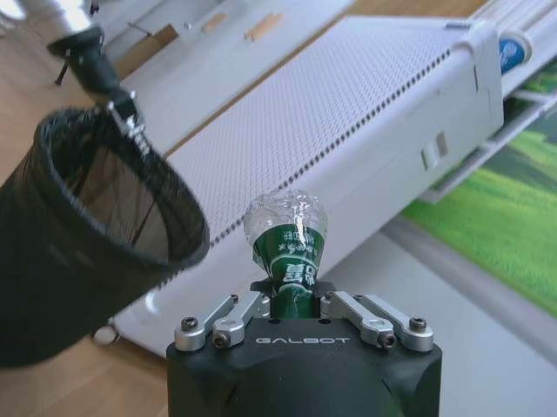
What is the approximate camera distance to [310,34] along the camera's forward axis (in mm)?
1140

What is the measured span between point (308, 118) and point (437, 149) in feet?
1.034

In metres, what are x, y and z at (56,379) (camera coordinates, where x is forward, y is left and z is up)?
(0.555, 0.357, -0.276)

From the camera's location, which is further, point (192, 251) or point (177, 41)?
point (177, 41)

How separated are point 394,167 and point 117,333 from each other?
2.289ft

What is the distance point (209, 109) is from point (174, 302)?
2.303 ft

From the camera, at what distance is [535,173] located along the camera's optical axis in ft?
3.158

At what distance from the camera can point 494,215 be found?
946 millimetres

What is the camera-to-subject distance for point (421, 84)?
70.7cm

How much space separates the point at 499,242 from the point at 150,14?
279.4 centimetres

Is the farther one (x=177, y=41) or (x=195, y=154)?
(x=177, y=41)

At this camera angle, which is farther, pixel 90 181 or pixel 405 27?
pixel 405 27

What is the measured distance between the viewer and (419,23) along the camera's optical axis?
2.669 feet

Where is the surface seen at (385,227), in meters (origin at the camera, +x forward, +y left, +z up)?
(1.105, -0.359, -0.051)

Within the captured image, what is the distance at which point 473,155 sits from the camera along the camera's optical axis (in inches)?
43.15

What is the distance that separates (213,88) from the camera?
4.160 feet

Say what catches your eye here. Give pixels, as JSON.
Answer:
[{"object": "bin", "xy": [83, 234]}, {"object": "green label", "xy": [287, 248]}]

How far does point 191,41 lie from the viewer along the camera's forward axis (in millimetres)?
2010
